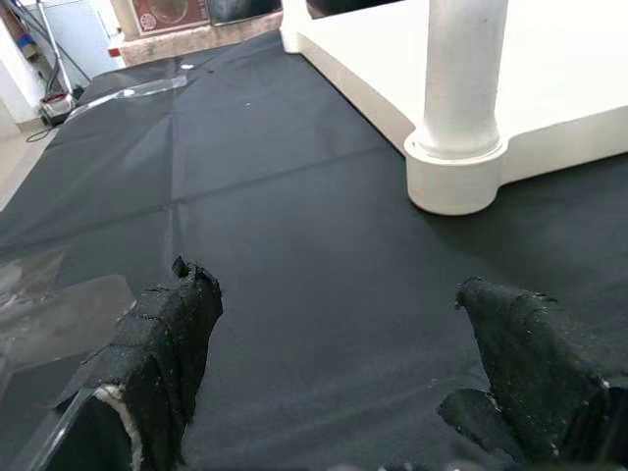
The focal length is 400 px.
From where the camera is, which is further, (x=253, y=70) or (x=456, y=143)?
(x=253, y=70)

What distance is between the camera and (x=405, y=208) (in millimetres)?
227

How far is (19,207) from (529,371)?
36.4 cm

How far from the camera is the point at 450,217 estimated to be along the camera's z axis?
0.215m

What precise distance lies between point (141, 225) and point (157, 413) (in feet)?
0.705

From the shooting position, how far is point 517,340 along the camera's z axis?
80 mm

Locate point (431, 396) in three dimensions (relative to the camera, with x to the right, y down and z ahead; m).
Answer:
(0.039, 0.056, 0.139)

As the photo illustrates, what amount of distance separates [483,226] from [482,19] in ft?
0.313

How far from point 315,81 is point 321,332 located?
0.358 m

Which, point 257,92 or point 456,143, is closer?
point 456,143

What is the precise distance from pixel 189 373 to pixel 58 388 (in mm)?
127

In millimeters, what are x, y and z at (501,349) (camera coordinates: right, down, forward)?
(39, 25, 85)

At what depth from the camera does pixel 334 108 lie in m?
0.376

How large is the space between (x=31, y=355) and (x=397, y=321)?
0.552 feet

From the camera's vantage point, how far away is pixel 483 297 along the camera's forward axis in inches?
3.71

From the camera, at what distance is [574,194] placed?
0.213 m

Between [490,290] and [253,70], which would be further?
[253,70]

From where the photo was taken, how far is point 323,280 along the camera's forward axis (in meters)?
0.195

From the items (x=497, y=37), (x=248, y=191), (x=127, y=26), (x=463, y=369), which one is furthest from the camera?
(x=127, y=26)

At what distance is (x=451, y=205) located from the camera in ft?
0.700

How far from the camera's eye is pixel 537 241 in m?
0.190

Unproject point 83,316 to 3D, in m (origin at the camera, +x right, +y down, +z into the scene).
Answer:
(-0.117, 0.041, 0.200)

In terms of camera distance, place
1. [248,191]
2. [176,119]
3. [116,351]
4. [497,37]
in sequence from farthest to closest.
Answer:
[176,119] > [248,191] > [497,37] > [116,351]
